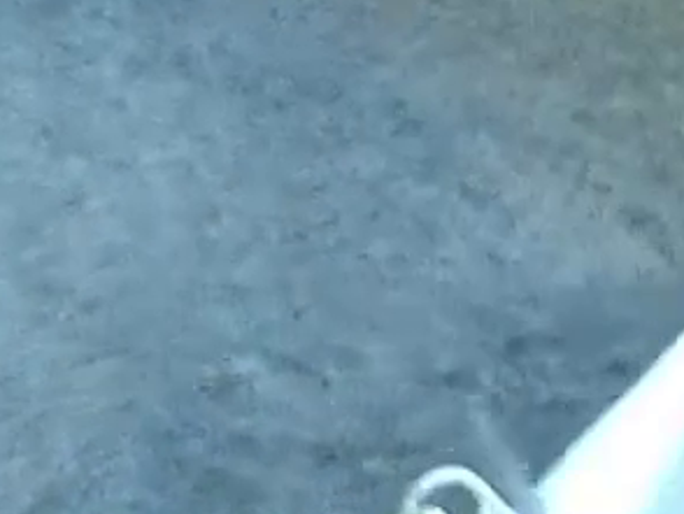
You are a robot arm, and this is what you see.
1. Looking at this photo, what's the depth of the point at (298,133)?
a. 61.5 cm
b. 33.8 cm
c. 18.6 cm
b
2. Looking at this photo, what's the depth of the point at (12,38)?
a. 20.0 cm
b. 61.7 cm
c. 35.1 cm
c
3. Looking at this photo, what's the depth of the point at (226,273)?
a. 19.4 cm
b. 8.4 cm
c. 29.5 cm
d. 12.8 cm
c
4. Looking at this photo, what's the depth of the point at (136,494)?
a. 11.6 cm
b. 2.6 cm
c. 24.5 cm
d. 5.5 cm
c
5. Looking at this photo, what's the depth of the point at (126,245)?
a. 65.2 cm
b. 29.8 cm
b
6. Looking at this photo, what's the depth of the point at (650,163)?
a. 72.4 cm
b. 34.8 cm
b
